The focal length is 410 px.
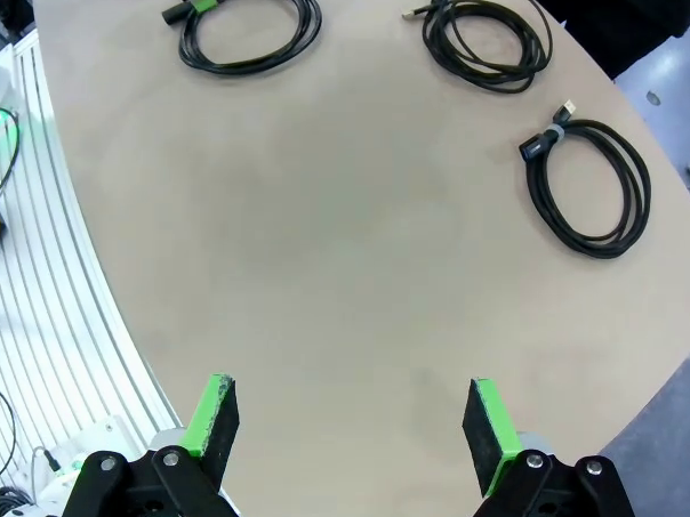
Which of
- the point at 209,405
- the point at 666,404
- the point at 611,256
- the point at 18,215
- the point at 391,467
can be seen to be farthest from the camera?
the point at 666,404

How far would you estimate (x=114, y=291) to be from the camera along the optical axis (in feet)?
1.17

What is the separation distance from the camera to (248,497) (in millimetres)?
318

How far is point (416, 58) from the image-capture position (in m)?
0.40

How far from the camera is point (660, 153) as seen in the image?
384 millimetres

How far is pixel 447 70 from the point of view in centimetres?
40.0

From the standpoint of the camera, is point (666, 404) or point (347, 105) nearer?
point (347, 105)

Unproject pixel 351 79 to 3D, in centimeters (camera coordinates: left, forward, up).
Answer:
(-0.7, 39.8, 18.4)

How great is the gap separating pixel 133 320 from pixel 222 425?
288 millimetres

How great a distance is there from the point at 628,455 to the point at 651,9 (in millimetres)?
1411

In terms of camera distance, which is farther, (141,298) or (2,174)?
(2,174)

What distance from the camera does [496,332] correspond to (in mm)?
346

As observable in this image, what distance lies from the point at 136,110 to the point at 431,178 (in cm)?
32.3

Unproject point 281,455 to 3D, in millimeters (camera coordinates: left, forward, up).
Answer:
(54, 326, -170)

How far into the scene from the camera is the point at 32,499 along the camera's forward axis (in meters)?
0.43

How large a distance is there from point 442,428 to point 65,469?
1.581ft

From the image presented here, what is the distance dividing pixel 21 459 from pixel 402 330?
0.63 meters

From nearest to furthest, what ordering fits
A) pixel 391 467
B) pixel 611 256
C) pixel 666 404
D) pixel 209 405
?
pixel 209 405, pixel 391 467, pixel 611 256, pixel 666 404

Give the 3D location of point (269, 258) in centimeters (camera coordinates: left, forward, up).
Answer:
(6.7, 36.1, 0.0)

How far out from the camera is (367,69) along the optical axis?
401mm

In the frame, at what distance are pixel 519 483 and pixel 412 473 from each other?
276mm

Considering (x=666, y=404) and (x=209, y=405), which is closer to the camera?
(x=209, y=405)

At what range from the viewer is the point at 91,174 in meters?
0.38
